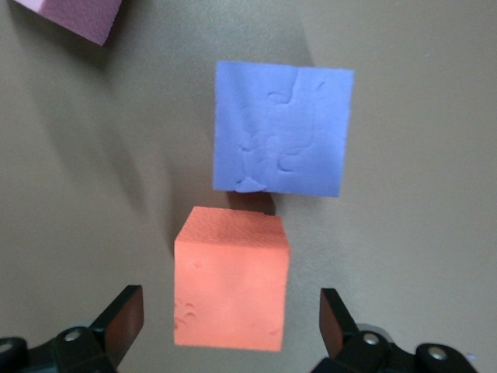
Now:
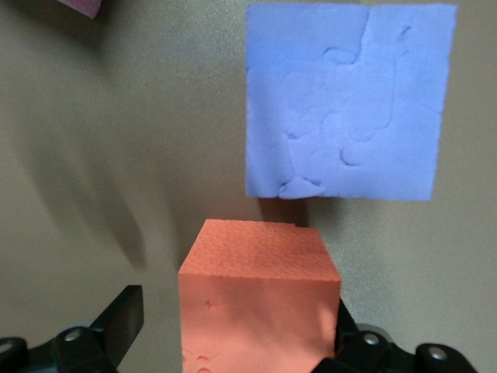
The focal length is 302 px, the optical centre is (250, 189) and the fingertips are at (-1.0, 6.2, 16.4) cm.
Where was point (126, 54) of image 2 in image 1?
[127, 74]
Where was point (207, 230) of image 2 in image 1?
[195, 214]
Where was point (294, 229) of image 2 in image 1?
[262, 216]
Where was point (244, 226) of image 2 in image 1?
[223, 212]
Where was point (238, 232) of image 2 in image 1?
[219, 217]
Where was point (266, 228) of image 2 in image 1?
[241, 215]
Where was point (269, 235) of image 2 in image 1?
[243, 219]
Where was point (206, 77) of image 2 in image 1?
[190, 96]
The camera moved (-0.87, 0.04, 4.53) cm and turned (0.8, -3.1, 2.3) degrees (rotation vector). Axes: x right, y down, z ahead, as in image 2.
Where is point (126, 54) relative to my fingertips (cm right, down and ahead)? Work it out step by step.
Match in image 1: (127, 74)
Lens distortion: small
Corrected for the turn = (127, 74) rotated by (-0.8, 3.1, -2.3) degrees = (142, 86)
Disparity in y = 86 - 54 = 32 px
Pixels from centre = 86 - 189 = -103 px
Depth = (focal length * move down - pixels from centre * move ahead) / disparity = (302 * 0.04 - (-103) * 4.53) / 32 = (12.08 - (-466.59)) / 32 = 478.67 / 32 = 15.0 cm
Right of the camera = (x - centre x) * depth / focal length = (126 - 250) * 15.0 / 302 = -6.2 cm
Down from the camera = (y - centre y) * depth / focal length = (54 - 189) * 15.0 / 302 = -6.7 cm
From the fingertips = (right, down, depth) - fingertips = (-6.2, -6.7, 15.0) - (-1.0, 6.2, 16.4) = (-5.2, -12.9, -1.4) cm
Would the fingertips close on that exact spot? no
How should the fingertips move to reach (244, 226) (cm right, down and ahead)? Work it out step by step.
Match in image 1: (223, 212)
Lens distortion: small
Corrected for the turn = (223, 212) rotated by (-0.8, 3.1, -2.3) degrees = (240, 217)
Disparity in y = 217 - 226 = -9 px, too small to triangulate
Depth ≈ 15.7 cm
Right of the camera = (x - centre x) * depth / focal length = (244 - 250) * 15.7 / 302 = -0.3 cm
Down from the camera = (y - centre y) * depth / focal length = (226 - 189) * 15.7 / 302 = 1.9 cm
From the fingertips = (right, down, depth) - fingertips = (-0.3, 1.9, 15.7) - (-1.0, 6.2, 16.4) = (0.7, -4.3, -0.7) cm
Would the fingertips close on that exact spot? no
